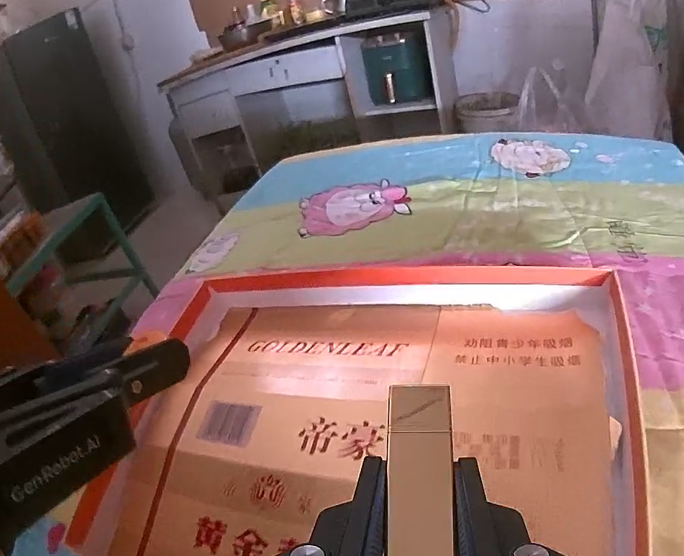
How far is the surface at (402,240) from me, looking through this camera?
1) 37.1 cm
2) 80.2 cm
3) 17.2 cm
1
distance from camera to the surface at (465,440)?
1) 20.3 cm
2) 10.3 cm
1
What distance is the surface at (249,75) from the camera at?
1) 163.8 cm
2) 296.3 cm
1
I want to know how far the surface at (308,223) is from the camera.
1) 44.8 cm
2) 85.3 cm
1
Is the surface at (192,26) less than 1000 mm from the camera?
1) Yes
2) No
2
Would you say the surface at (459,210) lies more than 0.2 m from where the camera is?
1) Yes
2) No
1
